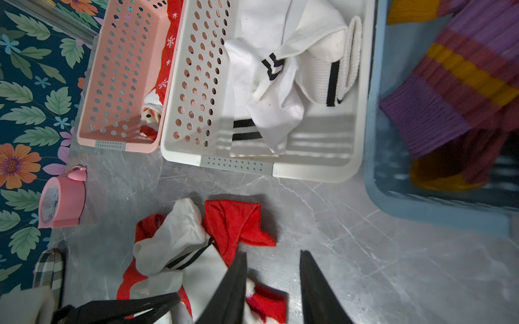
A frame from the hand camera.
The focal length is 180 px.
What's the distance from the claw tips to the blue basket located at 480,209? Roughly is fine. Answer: 12cm.
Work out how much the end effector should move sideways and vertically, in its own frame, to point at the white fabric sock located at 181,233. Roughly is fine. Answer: Go 12cm left and 12cm down.
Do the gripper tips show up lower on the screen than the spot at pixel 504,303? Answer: No.
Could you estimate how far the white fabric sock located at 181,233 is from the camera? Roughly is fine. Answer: Maybe 26cm.
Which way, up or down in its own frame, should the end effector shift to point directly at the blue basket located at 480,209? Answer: Move up.
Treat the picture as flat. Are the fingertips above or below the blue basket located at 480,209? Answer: In the picture, the fingertips are below the blue basket located at 480,209.
